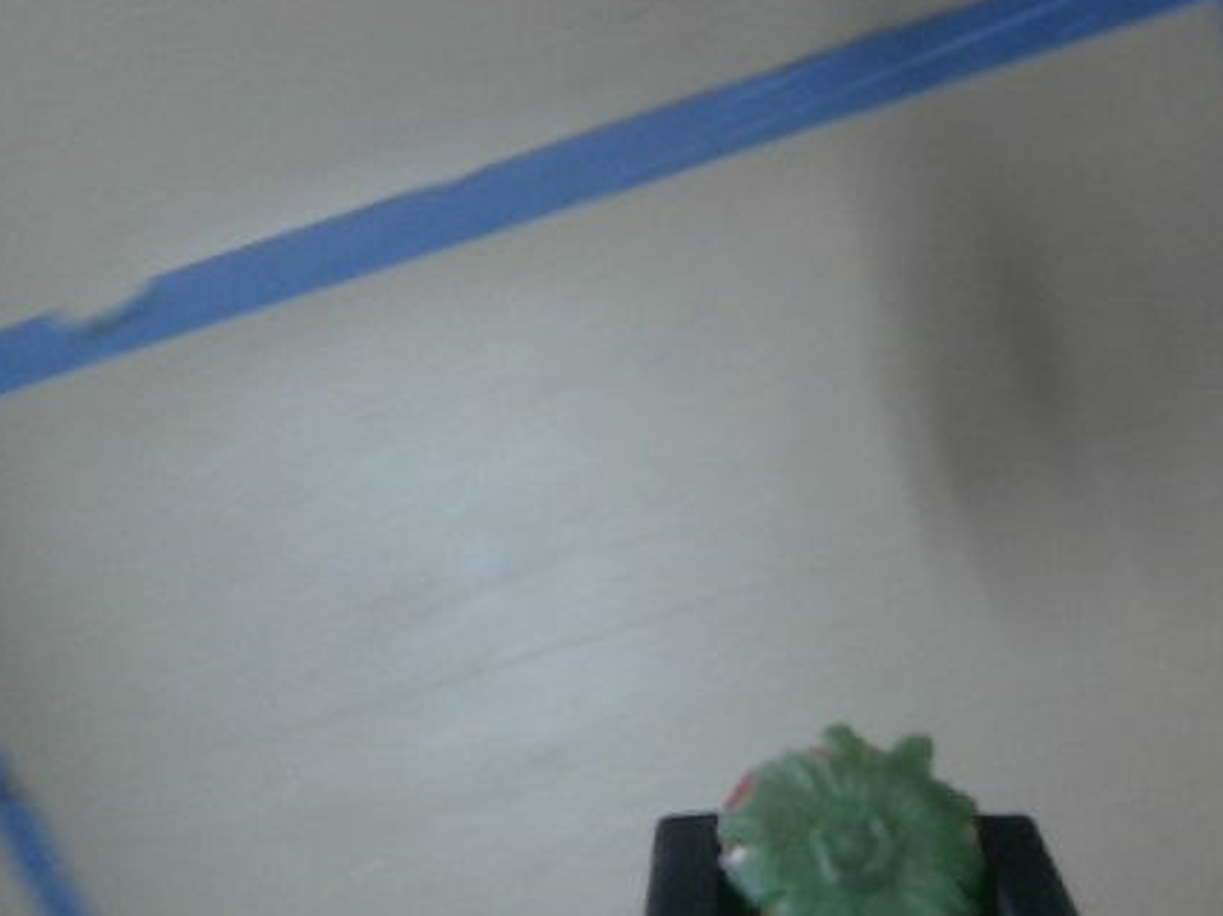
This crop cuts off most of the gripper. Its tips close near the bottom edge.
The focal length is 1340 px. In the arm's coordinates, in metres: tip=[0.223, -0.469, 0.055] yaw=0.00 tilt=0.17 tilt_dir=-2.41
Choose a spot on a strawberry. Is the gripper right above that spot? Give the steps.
Strawberry: pixel (851, 854)
Going straight down, the gripper lands at: (846, 900)
Gap right in the picture: about 0.002 m
Gap up in the picture: about 0.019 m
Picture right, in the arm's axes = (cos(yaw), sin(yaw)) = (cos(0.00), sin(0.00)) = (1.000, 0.000)
Picture up, in the arm's axes = (-sin(yaw), cos(yaw)) = (0.000, 1.000)
Move = gap right * picture right + gap up * picture up = 0.002 * (1.000, 0.000) + 0.019 * (0.000, 1.000) = (0.002, 0.019) m
Target = tip + move = (0.223, -0.469) + (0.002, 0.019) = (0.225, -0.450) m
Distance to move = sqrt(0.002^2 + 0.019^2) = 0.019 m
Lined up (within 0.02 m)? 0.019 < 0.02, so yes
